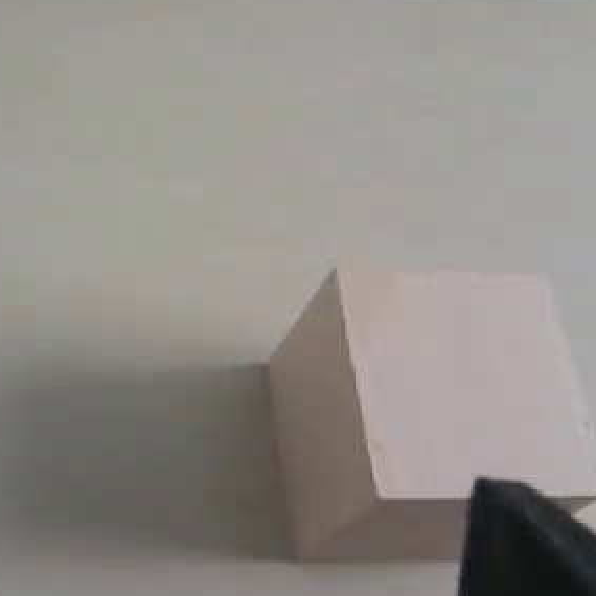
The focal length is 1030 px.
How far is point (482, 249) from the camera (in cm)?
46.3
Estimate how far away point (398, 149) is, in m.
0.483
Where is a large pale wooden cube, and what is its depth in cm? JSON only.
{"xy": [436, 413], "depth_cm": 32.3}
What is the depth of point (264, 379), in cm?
40.5
